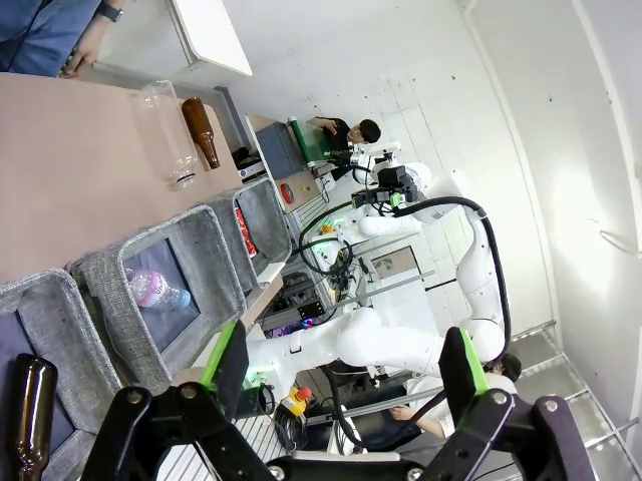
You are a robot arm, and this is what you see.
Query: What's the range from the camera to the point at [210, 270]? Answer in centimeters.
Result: 67.5
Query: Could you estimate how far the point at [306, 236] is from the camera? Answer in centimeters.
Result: 210.4
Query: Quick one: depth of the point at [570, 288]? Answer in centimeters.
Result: 262.2
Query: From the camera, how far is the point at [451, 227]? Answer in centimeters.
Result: 307.1
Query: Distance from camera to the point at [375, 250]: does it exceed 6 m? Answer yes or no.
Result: No
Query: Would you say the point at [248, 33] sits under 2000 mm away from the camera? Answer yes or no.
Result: No
